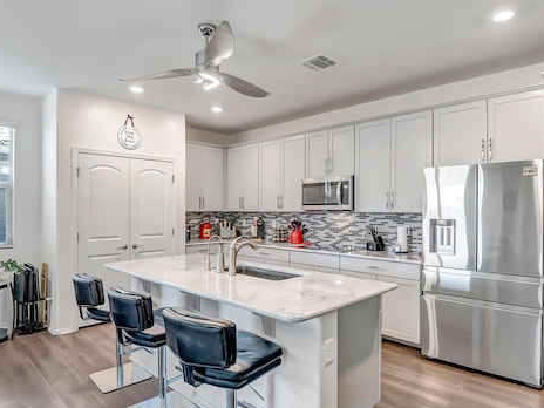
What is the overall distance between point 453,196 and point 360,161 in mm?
1317

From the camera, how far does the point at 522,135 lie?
3239mm

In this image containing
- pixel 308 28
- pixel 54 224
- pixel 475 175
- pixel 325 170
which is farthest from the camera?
pixel 325 170

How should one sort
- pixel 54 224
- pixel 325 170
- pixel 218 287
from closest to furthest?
pixel 218 287 < pixel 54 224 < pixel 325 170

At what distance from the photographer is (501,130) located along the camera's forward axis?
3.35m

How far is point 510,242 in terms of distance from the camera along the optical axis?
296 cm

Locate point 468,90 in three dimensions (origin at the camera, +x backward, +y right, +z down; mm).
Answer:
(-3576, 1899, -1092)

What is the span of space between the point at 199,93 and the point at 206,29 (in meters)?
1.62

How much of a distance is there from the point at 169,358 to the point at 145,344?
589 millimetres

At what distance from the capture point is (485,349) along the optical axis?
304 centimetres

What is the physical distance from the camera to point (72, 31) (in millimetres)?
2706

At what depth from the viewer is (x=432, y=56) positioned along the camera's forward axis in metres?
3.14

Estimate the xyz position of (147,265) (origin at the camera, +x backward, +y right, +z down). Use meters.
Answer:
(-3.01, -1.05, 0.52)

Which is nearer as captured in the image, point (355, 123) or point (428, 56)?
point (428, 56)

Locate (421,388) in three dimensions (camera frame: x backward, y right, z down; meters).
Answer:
(-2.80, 1.16, 1.44)

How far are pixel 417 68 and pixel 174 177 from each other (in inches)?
128

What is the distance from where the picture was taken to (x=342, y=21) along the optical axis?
2573 millimetres

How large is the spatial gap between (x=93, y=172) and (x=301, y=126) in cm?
274

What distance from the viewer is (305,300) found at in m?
1.89

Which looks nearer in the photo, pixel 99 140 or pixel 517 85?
pixel 517 85

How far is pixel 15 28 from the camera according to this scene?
266 centimetres

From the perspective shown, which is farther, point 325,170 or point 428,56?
point 325,170

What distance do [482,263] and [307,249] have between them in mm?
1990
